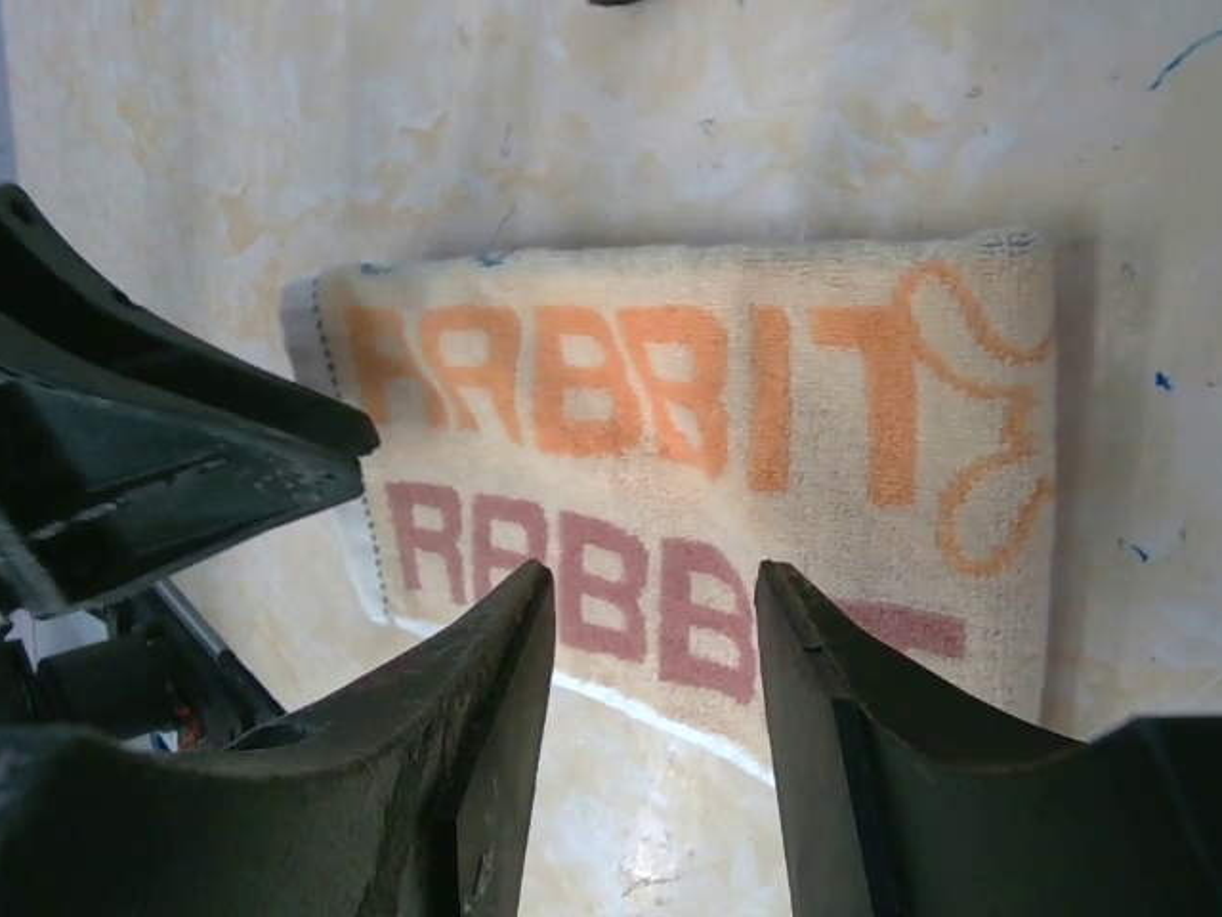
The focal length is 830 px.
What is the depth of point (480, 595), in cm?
27.6
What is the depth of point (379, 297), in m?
0.265
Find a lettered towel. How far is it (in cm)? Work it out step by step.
Pixel: (667, 415)
Edges: (668, 247), (688, 733)
Apparent size = √((688 − 668)² + (733 − 247)²) = 486 px
True size ≈ 13.0 cm
Depth = focal length × true size / apparent size = 830 × 13.0 / 486 = 22.2 cm
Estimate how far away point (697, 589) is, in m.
0.216
